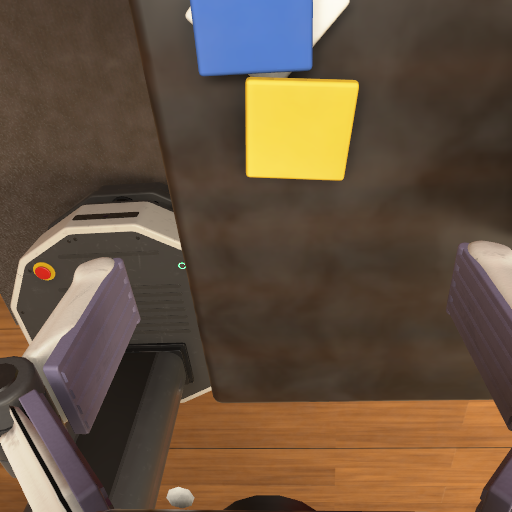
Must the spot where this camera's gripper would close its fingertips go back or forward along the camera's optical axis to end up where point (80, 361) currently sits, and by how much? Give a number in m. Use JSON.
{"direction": "back", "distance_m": 0.029}

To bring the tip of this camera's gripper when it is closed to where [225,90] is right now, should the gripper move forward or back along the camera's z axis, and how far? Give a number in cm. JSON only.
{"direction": "forward", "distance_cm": 7.4}

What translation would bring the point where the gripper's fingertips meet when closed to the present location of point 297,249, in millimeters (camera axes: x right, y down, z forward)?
(15, -12, 121)

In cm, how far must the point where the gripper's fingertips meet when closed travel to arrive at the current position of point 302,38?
11.1

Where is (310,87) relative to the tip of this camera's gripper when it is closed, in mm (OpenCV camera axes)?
(14, -81, 58)

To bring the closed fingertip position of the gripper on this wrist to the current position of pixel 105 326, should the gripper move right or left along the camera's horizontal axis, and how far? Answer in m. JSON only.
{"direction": "left", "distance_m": 0.050}

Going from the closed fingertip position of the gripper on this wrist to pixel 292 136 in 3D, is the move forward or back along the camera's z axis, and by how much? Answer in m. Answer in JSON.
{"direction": "forward", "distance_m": 0.074}

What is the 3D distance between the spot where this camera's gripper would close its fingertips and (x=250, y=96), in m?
0.102

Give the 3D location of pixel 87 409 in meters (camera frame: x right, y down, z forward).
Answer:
(-0.042, 0.038, 0.110)

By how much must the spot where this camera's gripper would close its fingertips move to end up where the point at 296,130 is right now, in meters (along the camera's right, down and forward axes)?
(0.010, -0.067, 0.072)

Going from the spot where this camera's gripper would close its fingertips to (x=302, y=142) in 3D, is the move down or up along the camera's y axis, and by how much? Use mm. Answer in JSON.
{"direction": "up", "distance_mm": 62}

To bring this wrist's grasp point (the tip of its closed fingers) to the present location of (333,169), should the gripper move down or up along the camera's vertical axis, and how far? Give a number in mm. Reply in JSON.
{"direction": "up", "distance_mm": 51}

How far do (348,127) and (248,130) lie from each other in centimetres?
4.6

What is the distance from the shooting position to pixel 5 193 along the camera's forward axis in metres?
1.145

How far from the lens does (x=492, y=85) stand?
0.663 feet

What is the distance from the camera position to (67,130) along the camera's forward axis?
1.043 meters

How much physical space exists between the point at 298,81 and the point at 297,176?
0.047 metres

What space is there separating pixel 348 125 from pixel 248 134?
0.047 meters

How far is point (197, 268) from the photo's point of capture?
268mm

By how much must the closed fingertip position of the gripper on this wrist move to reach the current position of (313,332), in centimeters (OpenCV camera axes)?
(2.8, 4.2, 15.6)
